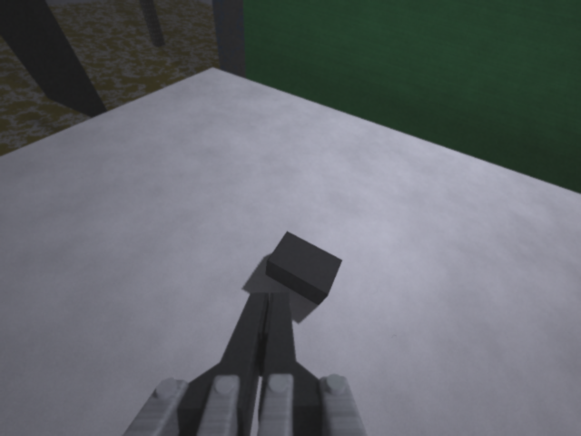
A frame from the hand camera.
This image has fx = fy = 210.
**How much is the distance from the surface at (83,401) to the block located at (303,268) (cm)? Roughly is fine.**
17 centimeters

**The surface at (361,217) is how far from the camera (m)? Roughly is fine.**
That's 0.26 meters.

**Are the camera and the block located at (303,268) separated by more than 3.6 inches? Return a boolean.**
True

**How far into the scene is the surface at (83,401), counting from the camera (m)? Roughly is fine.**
About 0.13 meters.

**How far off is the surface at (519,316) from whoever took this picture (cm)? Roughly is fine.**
Depth: 21 centimeters.

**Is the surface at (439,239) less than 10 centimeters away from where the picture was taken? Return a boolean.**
False

